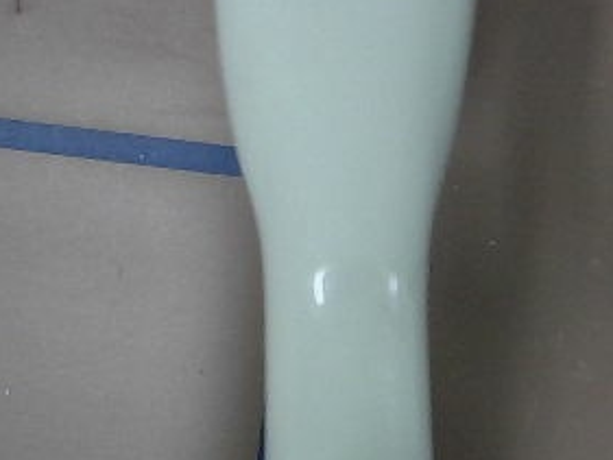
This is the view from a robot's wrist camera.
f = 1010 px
### Is the spot at (334, 120) further away from the camera than the spot at (20, 236)? Return a boolean.
False

### What's the spatial distance between the spot at (515, 210) and the spot at (306, 380)? Roughly is fine.
Approx. 0.20 m.

### Which of the spot at (515, 210) and the spot at (234, 40) is at the front, depth-wise?
The spot at (234, 40).

